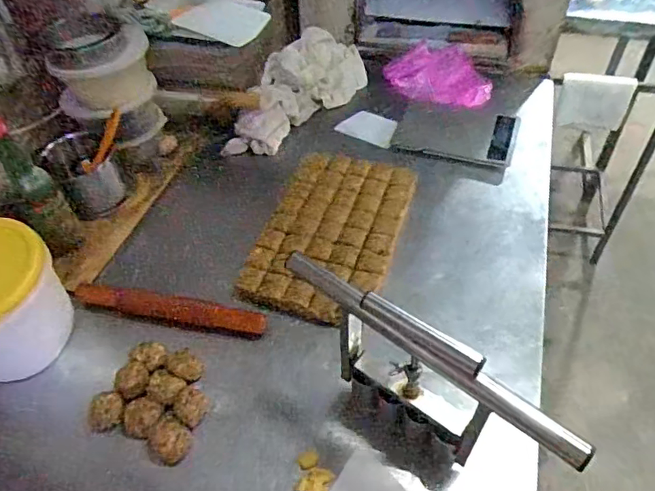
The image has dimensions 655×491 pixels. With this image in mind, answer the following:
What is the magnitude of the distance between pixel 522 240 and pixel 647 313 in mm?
1125

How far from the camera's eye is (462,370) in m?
0.473

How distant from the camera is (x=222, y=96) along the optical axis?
43.10 inches

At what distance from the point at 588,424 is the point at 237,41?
4.716 ft

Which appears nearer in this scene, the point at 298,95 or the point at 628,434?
the point at 298,95

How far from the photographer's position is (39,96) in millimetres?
929

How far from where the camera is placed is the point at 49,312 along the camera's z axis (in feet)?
2.472

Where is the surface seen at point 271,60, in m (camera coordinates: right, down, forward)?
(-0.131, -0.428, 1.219)

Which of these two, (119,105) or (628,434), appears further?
(628,434)

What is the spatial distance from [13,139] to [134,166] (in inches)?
8.24

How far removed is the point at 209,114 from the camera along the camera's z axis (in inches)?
43.22

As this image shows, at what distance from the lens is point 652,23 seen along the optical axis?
152.6cm

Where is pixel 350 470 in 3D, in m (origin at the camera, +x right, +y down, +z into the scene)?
(0.028, 0.271, 0.634)

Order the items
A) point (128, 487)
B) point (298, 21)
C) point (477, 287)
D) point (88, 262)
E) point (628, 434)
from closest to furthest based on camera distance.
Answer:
point (128, 487) < point (477, 287) < point (88, 262) < point (298, 21) < point (628, 434)

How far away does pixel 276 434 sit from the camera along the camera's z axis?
2.192 ft

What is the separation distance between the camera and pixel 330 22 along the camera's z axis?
127.7 cm

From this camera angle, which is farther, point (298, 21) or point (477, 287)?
point (298, 21)

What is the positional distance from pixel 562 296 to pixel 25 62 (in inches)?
68.40

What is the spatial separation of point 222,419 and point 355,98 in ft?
2.529

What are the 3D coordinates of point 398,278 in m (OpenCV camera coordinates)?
(0.109, 0.051, 0.810)

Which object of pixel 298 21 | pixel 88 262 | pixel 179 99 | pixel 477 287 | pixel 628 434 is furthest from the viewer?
pixel 628 434

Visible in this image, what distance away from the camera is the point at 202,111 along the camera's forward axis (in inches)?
42.99

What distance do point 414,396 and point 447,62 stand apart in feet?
2.876
